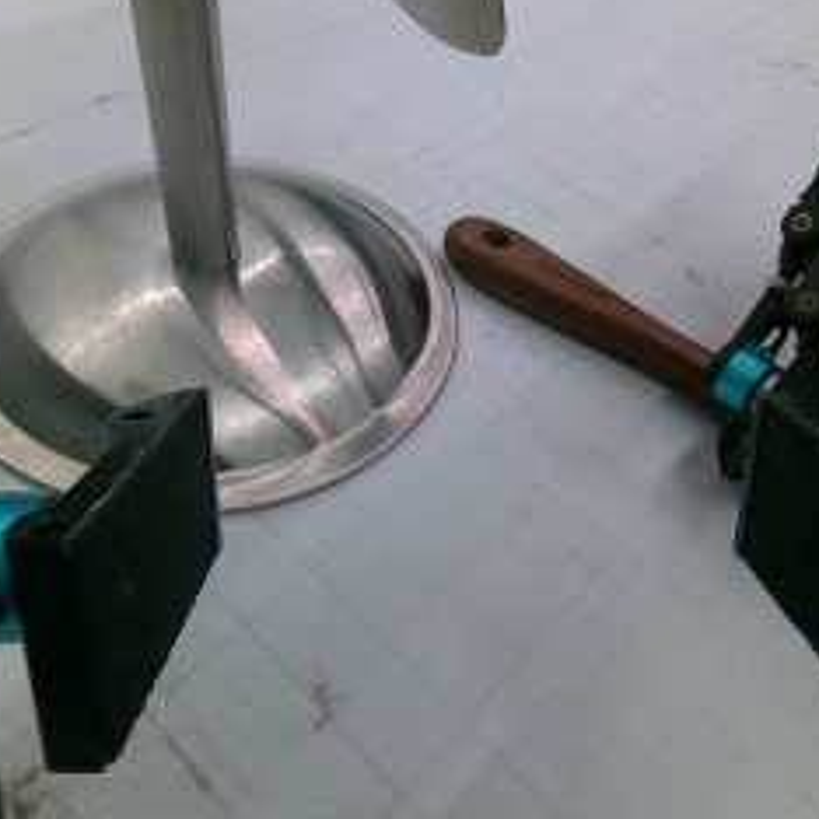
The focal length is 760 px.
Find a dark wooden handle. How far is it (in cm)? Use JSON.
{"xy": [502, 260], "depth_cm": 23.5}
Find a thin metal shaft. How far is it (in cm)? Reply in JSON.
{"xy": [197, 145], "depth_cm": 18.3}
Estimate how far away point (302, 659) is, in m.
0.164
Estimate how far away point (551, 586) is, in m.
0.181
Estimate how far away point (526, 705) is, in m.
0.162
